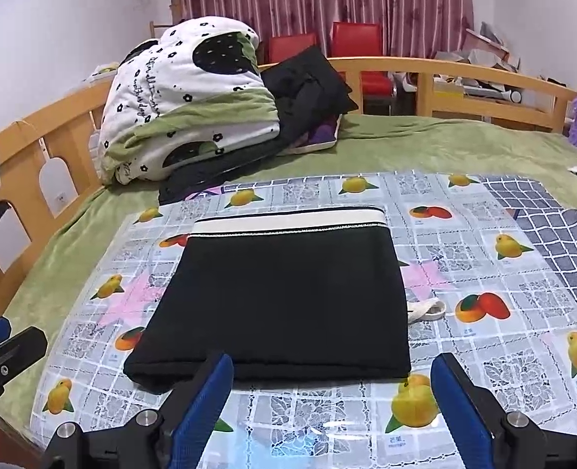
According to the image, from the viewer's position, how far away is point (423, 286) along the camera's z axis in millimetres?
402

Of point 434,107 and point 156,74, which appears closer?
point 156,74

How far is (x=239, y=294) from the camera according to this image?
38.8 centimetres

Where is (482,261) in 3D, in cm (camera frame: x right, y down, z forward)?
(30.7, 3.6, 41.9)

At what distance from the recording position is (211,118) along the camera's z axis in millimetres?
741

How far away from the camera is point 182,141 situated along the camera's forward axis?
769 mm

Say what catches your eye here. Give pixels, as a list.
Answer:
- white cord (425, 310)

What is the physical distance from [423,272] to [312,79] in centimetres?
70.3

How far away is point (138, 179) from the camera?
0.926 m

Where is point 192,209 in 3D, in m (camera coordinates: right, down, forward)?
(-0.221, -0.060, 0.686)

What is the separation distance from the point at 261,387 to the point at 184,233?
1.287 feet

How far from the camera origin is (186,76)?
2.316 feet

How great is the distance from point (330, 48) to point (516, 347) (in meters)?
2.358

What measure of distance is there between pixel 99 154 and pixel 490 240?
1.117 meters

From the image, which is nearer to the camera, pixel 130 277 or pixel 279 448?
pixel 279 448

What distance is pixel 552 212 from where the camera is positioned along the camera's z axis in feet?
1.507

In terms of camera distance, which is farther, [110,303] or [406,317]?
[110,303]

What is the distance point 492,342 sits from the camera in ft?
0.981
